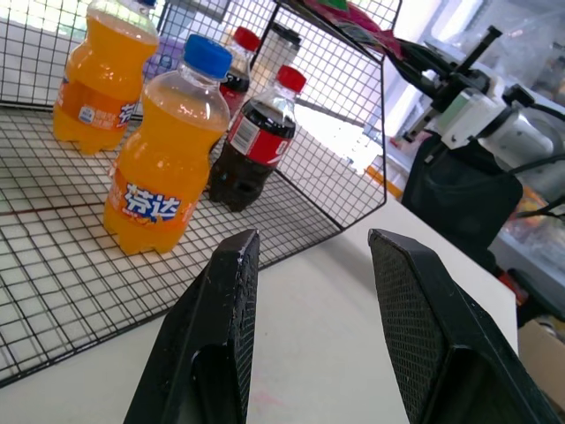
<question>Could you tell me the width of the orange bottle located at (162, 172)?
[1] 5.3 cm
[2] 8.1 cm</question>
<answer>[1] 5.3 cm</answer>
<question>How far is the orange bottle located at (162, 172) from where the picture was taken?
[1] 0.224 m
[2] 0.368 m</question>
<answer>[1] 0.224 m</answer>
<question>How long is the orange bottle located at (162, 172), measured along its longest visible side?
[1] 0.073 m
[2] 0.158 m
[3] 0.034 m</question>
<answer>[2] 0.158 m</answer>
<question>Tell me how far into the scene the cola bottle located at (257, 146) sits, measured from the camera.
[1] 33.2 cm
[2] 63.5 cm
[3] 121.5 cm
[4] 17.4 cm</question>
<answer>[1] 33.2 cm</answer>
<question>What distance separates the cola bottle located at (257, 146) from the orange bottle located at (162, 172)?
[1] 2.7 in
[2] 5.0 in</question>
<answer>[2] 5.0 in</answer>
